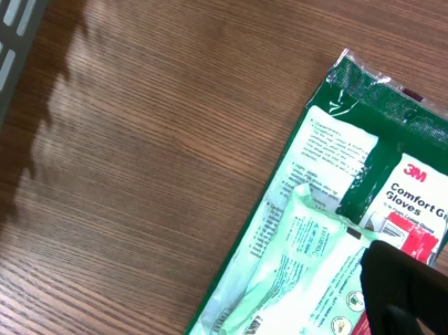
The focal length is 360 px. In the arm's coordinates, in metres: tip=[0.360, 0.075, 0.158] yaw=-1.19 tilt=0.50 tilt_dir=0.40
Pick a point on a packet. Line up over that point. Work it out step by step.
Packet: at (387, 159)
Spot straight below the gripper: (175, 192)
Offset right in the image ≈ 0.150 m
Offset up in the image ≈ 0.026 m
Image right, in the arm's axes = (cos(yaw), sin(yaw)) = (cos(-1.19), sin(-1.19)) = (0.372, -0.928)
Image up, in the arm's axes = (-sin(yaw), cos(yaw)) = (0.928, 0.372)
Move = offset right × image right + offset up × image up = 0.150 × (0.372, -0.928) + 0.026 × (0.928, 0.372) = (0.080, -0.130) m
New position = tip + move = (0.360, 0.075) + (0.080, -0.130) = (0.440, -0.055) m
Length of the move = √(0.080² + (-0.130)²) = 0.153 m
Lined up to begin with (within 0.02 m)? 0.153 ≥ 0.02, so no
